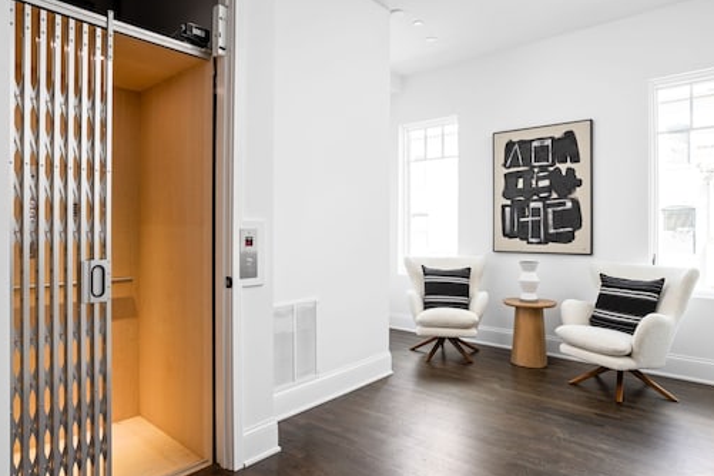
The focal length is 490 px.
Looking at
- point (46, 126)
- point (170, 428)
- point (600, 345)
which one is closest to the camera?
point (46, 126)

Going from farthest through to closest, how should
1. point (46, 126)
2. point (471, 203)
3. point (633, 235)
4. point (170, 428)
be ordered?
point (471, 203) > point (633, 235) > point (170, 428) > point (46, 126)

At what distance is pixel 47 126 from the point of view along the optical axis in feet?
6.33

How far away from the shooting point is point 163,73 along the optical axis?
8.59 feet

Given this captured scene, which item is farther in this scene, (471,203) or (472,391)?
(471,203)

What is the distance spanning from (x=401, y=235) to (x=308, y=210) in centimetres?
277

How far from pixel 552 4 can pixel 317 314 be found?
125 inches

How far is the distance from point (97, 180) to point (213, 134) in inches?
25.0

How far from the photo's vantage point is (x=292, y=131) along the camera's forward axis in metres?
3.26

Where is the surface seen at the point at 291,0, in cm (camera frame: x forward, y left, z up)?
(324, 44, 158)

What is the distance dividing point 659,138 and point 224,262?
3880 mm

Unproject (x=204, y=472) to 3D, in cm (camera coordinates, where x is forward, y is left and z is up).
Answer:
(240, 76, -116)

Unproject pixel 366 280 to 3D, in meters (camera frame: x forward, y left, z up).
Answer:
(3.92, -0.08, -0.34)

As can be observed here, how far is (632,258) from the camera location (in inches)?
170

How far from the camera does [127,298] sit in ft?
9.50

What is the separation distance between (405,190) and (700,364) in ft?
11.1

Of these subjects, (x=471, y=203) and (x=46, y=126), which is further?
(x=471, y=203)

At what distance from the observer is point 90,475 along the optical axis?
2157 millimetres

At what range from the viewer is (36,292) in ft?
5.93

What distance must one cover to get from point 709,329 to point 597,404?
4.35 ft

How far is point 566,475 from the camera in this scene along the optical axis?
7.94 ft

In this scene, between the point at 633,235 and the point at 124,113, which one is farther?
the point at 633,235

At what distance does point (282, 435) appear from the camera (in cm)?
286
